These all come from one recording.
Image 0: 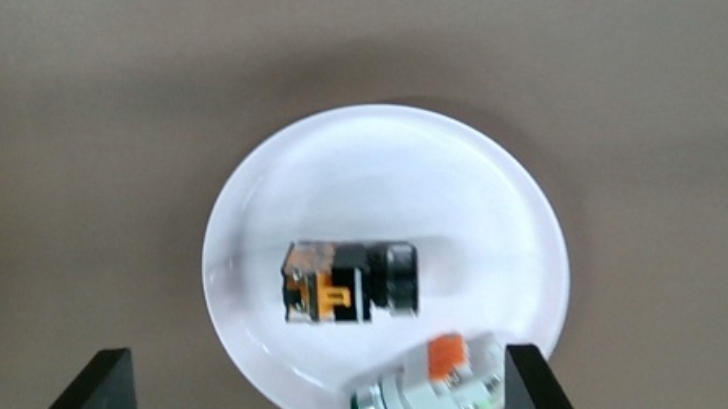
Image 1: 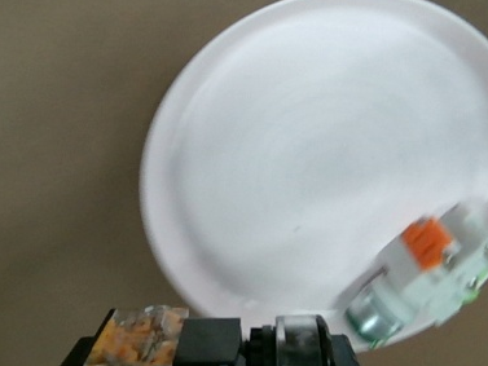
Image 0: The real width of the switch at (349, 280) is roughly 3.9 cm.
